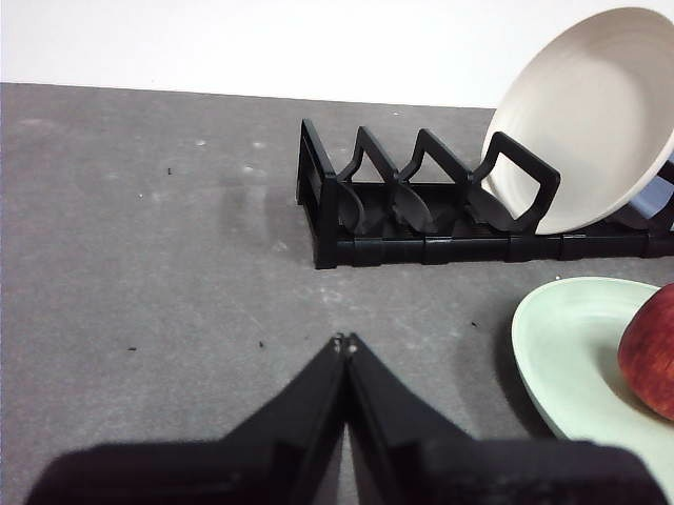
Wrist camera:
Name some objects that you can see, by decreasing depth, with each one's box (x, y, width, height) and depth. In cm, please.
- white plate: [482, 7, 192, 227]; 42.0 cm
- black dish rack: [297, 119, 377, 150]; 41.7 cm
- white plate: [512, 278, 162, 225]; 33.0 cm
- red apple: [618, 284, 56, 136]; 26.5 cm

